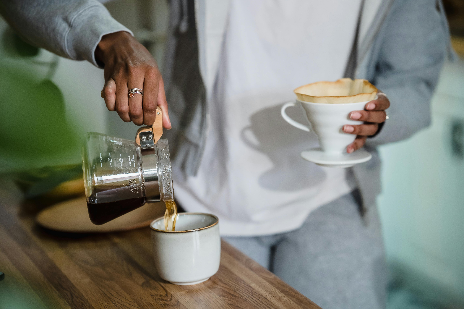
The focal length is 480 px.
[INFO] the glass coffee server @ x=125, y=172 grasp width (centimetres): 11.6
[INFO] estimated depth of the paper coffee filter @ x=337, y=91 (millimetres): 738
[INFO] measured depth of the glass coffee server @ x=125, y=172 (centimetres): 55.4
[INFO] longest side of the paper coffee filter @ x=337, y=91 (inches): 4.8
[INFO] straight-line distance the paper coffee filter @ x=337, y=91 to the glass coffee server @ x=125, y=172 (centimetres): 35.6
